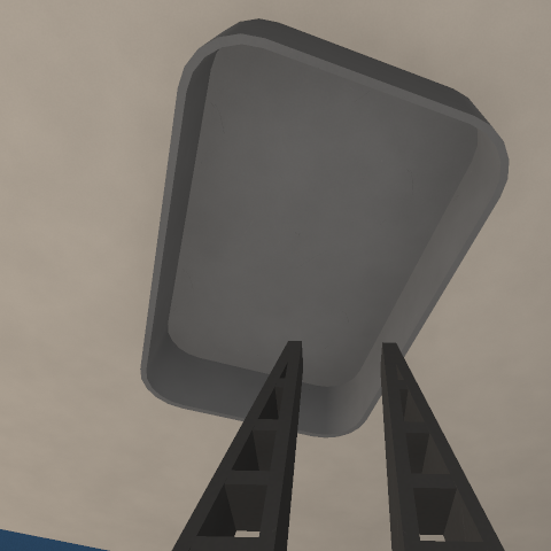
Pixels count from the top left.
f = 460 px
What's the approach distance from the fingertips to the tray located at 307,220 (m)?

0.120 m

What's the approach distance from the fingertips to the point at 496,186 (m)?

0.082 m

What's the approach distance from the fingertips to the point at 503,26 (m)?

0.125 m

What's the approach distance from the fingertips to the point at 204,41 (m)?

0.124 m

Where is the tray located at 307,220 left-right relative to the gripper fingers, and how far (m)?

0.020 m to the left

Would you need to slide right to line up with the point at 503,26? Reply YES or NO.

YES

